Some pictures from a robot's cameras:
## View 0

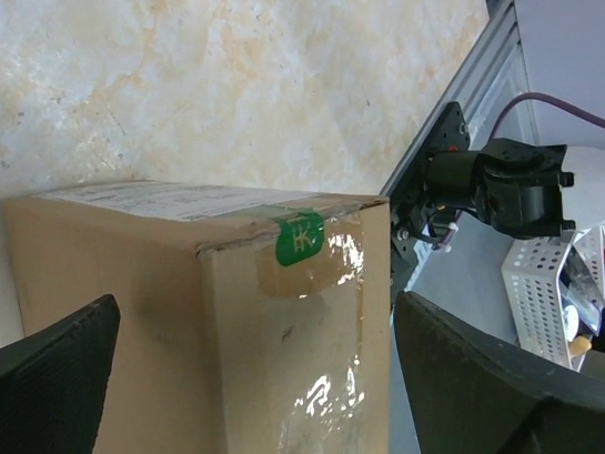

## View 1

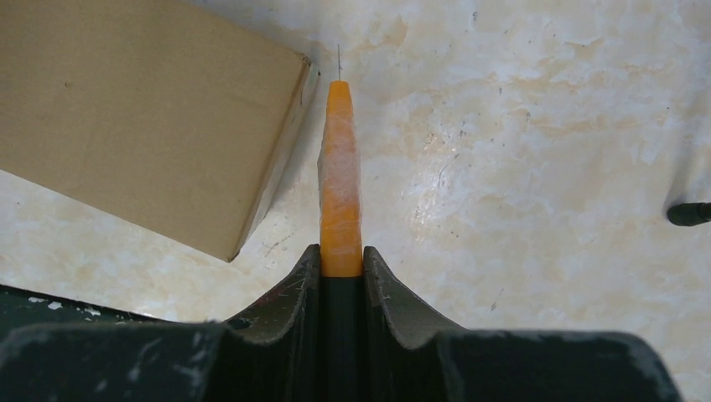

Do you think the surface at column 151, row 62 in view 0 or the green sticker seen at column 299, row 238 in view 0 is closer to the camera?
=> Going with the green sticker seen at column 299, row 238 in view 0.
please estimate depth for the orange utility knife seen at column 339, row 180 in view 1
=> About 141 mm from the camera.
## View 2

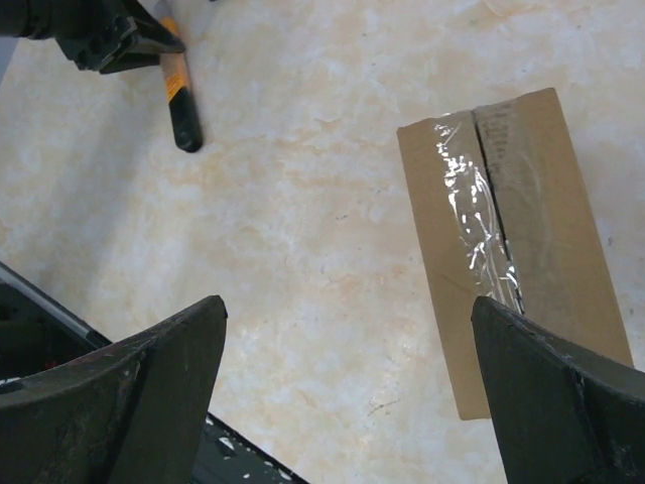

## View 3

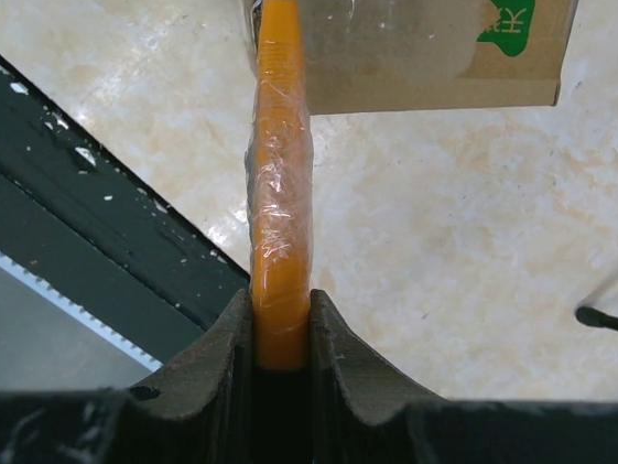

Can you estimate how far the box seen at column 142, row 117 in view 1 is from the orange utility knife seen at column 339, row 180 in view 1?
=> Best guess: 113 mm.
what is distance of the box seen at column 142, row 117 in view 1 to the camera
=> Its depth is about 180 mm.
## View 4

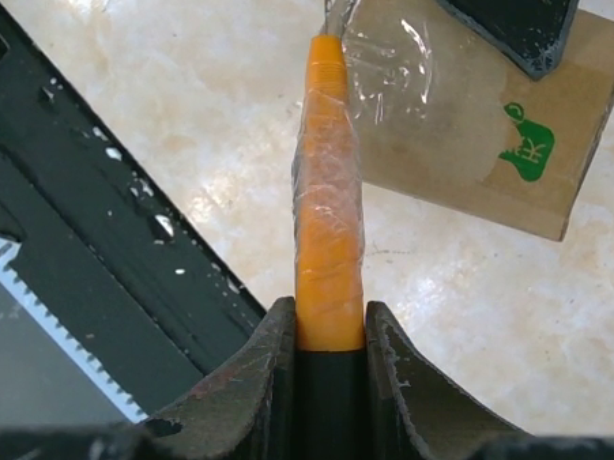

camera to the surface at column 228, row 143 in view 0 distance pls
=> 353 mm, roughly.
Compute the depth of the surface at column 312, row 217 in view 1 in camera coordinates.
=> Somewhere near 297 mm.
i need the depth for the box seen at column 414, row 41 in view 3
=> About 174 mm from the camera.
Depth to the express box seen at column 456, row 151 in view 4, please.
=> Somewhere near 240 mm.
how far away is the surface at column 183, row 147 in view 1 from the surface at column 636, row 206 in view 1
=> About 341 mm apart.
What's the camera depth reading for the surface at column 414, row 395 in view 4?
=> 85 mm from the camera.
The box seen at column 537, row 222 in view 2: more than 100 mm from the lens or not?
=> Yep.
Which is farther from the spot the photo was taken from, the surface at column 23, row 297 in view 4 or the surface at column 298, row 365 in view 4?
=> It's the surface at column 23, row 297 in view 4.
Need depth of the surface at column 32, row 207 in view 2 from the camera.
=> That's 561 mm.
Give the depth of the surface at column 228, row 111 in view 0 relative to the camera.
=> The depth is 349 mm.
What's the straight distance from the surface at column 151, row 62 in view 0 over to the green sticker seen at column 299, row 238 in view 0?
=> About 207 mm, straight-line.
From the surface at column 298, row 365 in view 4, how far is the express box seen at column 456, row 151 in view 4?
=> It comes to 164 mm.
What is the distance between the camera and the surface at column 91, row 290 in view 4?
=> Maybe 438 mm.
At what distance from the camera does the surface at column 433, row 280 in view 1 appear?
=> Looks like 313 mm.
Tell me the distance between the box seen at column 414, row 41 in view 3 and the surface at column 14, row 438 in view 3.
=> 176 mm or so.
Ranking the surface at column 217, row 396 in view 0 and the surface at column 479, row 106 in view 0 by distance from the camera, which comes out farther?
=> Farther: the surface at column 479, row 106 in view 0
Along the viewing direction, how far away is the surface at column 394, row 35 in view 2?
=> I'd estimate 406 mm.
